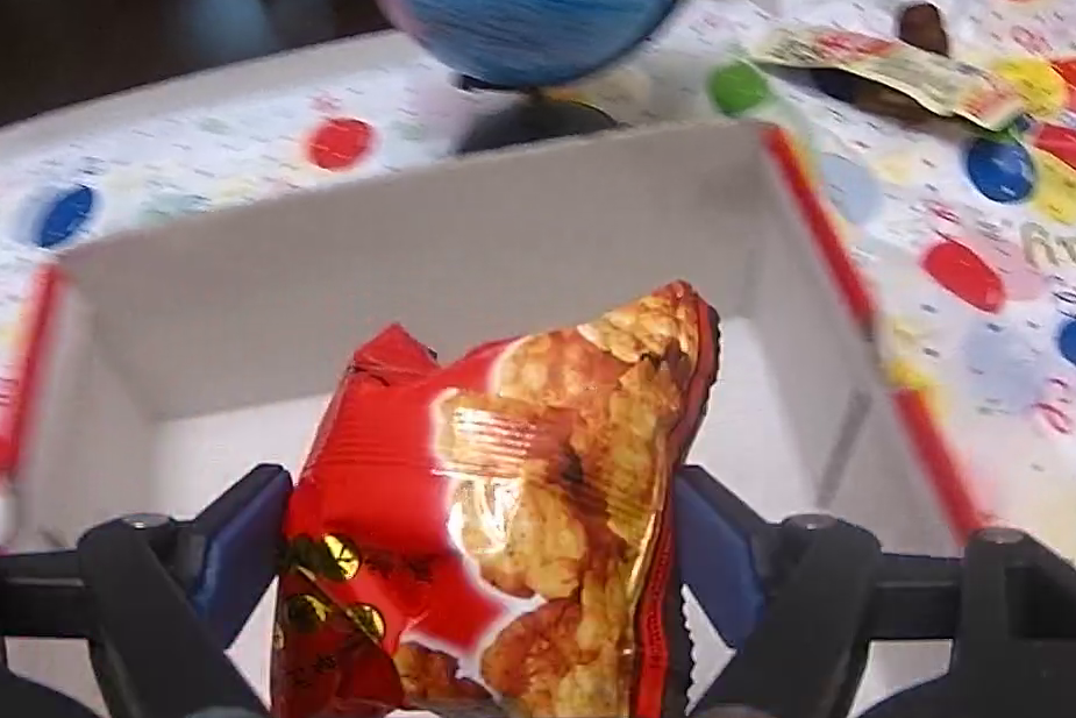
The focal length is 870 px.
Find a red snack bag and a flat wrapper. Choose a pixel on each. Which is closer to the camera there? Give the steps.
Red snack bag: at (503, 520), depth ≈ 11.6 cm
Flat wrapper: at (886, 61), depth ≈ 45.1 cm
Comparison: 11.6 < 45.1
Closer to the camera: red snack bag
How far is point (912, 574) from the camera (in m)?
0.084
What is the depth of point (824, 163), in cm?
43.4
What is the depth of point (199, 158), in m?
0.509
